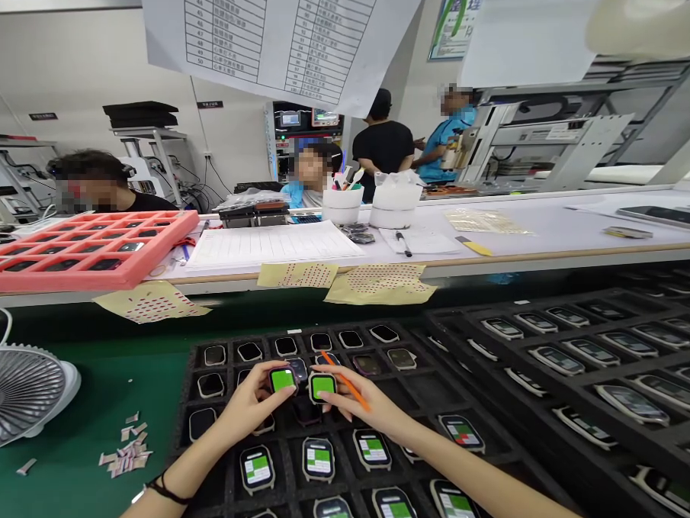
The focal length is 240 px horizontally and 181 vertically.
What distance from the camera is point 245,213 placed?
532 mm

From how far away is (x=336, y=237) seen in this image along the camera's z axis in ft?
1.633

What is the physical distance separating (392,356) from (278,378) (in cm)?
23.0

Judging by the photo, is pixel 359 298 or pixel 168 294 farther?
pixel 359 298

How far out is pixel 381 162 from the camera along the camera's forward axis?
6.444ft

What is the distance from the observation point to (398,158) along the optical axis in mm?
2003

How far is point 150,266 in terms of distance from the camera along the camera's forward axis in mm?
328

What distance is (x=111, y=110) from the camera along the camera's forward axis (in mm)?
1389

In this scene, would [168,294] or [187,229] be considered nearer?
[168,294]

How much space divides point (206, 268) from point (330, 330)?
12.16 inches

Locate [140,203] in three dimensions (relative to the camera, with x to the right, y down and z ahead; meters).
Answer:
(-0.951, -0.360, 0.946)

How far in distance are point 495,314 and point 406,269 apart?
8.75 inches

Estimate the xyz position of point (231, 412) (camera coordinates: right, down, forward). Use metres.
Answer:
(-0.133, 0.249, 0.260)

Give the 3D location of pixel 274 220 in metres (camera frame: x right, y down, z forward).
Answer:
(-0.191, -0.140, 0.653)

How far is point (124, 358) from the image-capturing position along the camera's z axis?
1.308ft

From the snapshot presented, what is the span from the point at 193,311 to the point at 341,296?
0.892 feet

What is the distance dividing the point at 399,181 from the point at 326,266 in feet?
0.938

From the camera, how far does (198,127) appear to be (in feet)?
8.208

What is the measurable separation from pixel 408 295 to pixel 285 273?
0.781ft

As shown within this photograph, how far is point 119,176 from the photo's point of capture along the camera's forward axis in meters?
0.814
